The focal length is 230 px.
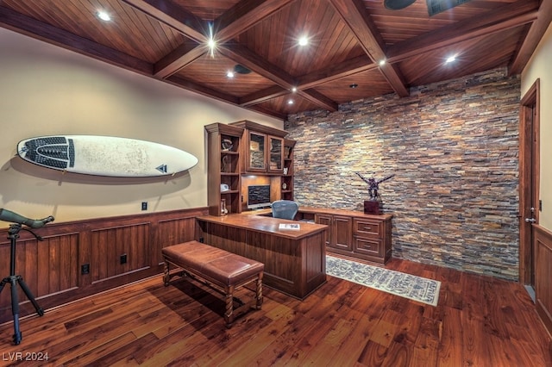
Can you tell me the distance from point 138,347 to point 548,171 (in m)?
3.97

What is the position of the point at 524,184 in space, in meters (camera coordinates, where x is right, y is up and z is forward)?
(3.22, -0.02, 3.04)

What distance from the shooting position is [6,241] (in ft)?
7.36

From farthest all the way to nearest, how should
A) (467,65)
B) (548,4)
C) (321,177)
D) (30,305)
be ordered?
(321,177)
(467,65)
(30,305)
(548,4)

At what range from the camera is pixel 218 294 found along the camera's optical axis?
2.84m

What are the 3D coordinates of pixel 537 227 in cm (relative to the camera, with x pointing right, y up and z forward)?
(269, -45, 241)

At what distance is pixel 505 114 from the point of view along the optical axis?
3205 millimetres

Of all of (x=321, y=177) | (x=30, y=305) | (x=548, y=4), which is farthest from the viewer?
(x=321, y=177)

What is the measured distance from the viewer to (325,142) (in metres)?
5.03

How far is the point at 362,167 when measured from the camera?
4520mm

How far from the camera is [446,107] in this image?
3.63 meters

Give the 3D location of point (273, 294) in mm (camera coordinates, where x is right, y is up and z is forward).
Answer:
(-26, -1354, 2867)

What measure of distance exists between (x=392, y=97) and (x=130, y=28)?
395 cm

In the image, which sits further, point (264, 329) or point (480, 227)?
point (480, 227)

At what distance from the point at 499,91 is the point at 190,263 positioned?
463cm

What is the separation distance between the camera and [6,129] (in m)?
2.26

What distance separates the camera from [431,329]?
217cm

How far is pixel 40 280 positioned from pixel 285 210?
10.3 ft

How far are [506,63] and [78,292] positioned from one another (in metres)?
6.04

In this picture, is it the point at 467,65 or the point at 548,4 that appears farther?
the point at 467,65

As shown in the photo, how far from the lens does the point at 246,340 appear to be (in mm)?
2041

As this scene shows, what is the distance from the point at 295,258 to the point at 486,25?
2.98 meters

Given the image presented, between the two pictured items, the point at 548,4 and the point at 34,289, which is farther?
the point at 34,289
